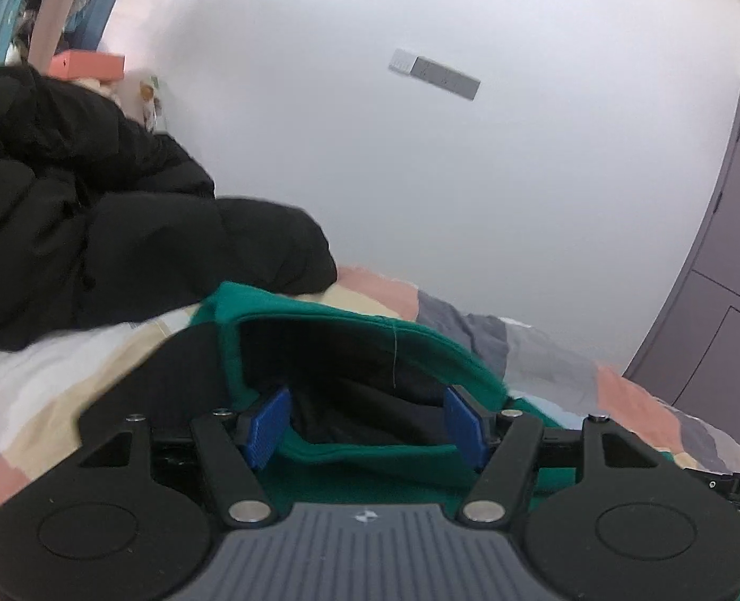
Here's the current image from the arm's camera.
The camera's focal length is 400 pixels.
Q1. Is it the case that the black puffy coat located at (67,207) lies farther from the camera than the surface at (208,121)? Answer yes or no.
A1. No.

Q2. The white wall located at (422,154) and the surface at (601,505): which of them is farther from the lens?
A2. white wall located at (422,154)

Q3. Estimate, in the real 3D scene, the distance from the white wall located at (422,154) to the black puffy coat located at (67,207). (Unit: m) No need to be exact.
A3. 1.4

